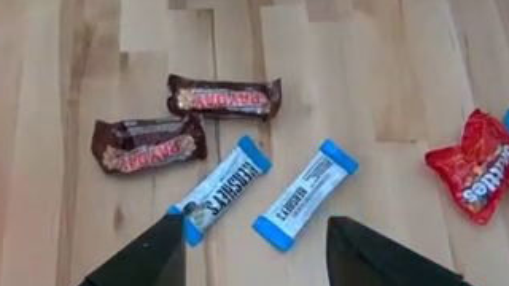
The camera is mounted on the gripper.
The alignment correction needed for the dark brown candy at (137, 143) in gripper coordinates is 7.1 cm left and 8.4 cm down.
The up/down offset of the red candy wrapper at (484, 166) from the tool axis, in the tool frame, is 9.4 cm down.
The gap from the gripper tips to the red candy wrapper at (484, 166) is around 35.4 cm.
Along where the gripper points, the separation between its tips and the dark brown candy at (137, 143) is 29.6 cm.
